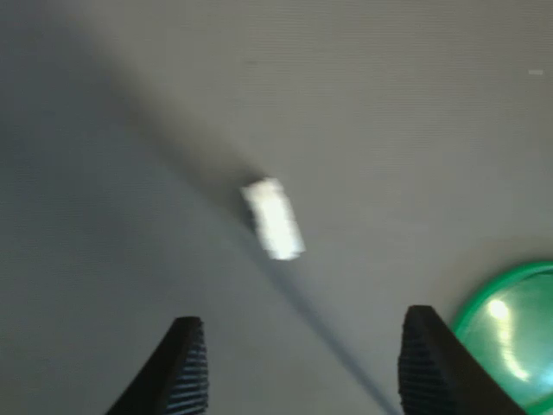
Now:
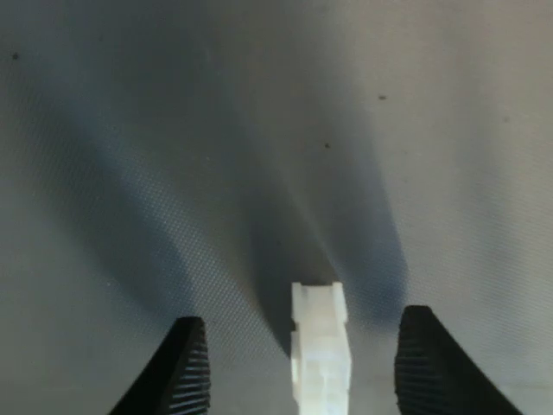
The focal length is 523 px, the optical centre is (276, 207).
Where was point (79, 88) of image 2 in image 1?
[79, 118]
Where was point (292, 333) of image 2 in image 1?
[252, 220]
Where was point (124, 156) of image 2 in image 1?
[117, 147]
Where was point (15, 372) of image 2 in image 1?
[98, 315]
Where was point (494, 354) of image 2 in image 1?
[373, 187]
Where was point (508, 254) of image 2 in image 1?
[348, 123]
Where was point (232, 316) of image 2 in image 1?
[214, 223]
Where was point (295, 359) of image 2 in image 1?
[259, 231]
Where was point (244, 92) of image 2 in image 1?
[167, 86]
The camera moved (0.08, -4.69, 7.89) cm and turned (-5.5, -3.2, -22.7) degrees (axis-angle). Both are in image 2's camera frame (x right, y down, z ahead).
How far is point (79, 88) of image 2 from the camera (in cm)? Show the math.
Same point in image 1: (79, 118)
Lens distortion: small
With the camera's turn undone = (79, 118) rotated by (5.5, 3.2, 22.7) degrees = (166, 4)
Shift in x = 166 - 79 = 87 px
Pixels from centre = 166 - 276 = -110 px
Depth = (focal length * move right - pixels from centre * move ahead) / shift = (523 * 0.08 - (-110) * 7.89) / 87 = (41.84 - (-867.9)) / 87 = 909.74 / 87 = 10.5 cm
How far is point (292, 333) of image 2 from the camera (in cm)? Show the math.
Same point in image 1: (252, 220)
Lens distortion: small
With the camera's turn undone = (252, 220) rotated by (5.5, 3.2, 22.7) degrees = (287, 166)
Shift in y = 166 - 333 = -167 px
Pixels from centre = 166 - 207 = -41 px
Depth = (focal length * move down - pixels from centre * move ahead) / shift = (523 * (-4.69) - (-41) * 7.89) / (-167) = (-2452.87 - (-323.49)) / (-167) = -2129.38 / (-167) = 12.8 cm
